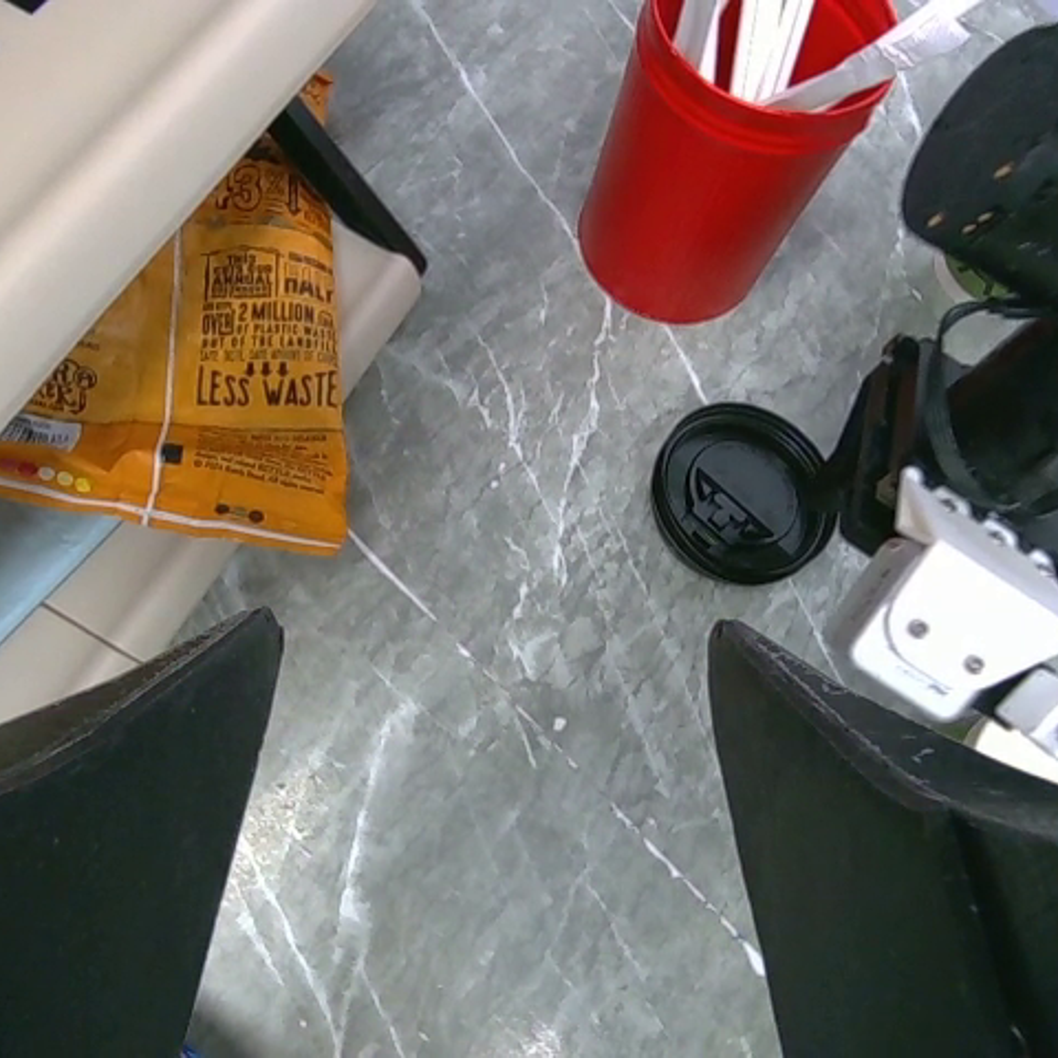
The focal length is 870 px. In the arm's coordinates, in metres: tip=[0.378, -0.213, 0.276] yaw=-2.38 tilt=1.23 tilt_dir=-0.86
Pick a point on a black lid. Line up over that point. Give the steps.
Black lid: pixel (735, 463)
Where the gripper would land: (441, 762)
Offset right in the image ≈ 0.141 m
Offset up in the image ≈ 0.148 m
Image right, in the arm's axes = (cos(yaw), sin(yaw)) = (cos(-2.38), sin(-2.38)) = (-0.724, -0.690)
Image up, in the arm's axes = (-sin(yaw), cos(yaw)) = (0.690, -0.724)
Move = offset right × image right + offset up × image up = 0.141 × (-0.724, -0.690) + 0.148 × (0.690, -0.724) = (0.000, -0.204) m
Target = tip + move = (0.378, -0.213) + (0.000, -0.204) = (0.378, -0.417) m
Distance to move = √(0.000² + (-0.204)²) = 0.204 m
Already lined up (within 0.02 m)? 0.204 ≥ 0.02, so no
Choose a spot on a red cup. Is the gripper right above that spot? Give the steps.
Red cup: pixel (706, 175)
Where the gripper would land: (441, 762)
Offset right in the image ≈ 0.100 m
Offset up in the image ≈ 0.238 m
Image right, in the arm's axes = (cos(yaw), sin(yaw)) = (cos(-2.38), sin(-2.38)) = (-0.724, -0.690)
Image up, in the arm's axes = (-sin(yaw), cos(yaw)) = (0.690, -0.724)
Move = offset right × image right + offset up × image up = 0.100 × (-0.724, -0.690) + 0.238 × (0.690, -0.724) = (0.092, -0.241) m
Target = tip + move = (0.378, -0.213) + (0.092, -0.241) = (0.470, -0.454) m
Distance to move = √(0.092² + (-0.241)²) = 0.258 m
Lined up (within 0.02 m)? 0.258 ≥ 0.02, so no
